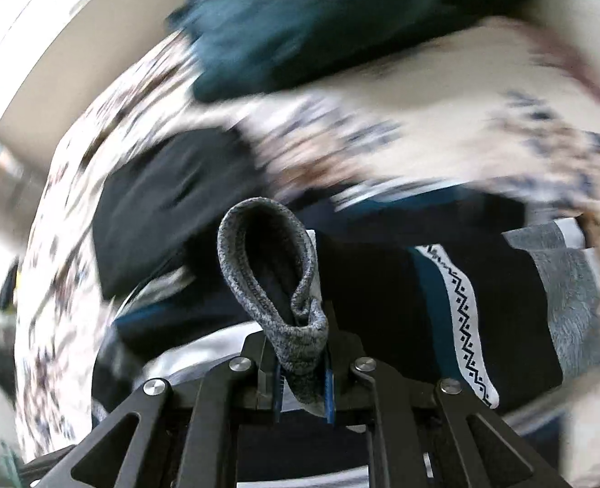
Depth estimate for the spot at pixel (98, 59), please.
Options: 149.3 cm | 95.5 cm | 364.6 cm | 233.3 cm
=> 95.5 cm
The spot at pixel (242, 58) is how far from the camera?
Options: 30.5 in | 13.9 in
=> 13.9 in
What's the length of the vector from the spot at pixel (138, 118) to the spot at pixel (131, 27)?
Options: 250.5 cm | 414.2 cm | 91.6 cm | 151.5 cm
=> 91.6 cm
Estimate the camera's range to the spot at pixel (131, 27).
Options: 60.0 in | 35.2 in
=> 35.2 in
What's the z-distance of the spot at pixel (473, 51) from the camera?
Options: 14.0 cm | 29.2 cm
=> 29.2 cm
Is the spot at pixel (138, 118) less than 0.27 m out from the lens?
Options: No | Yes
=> No
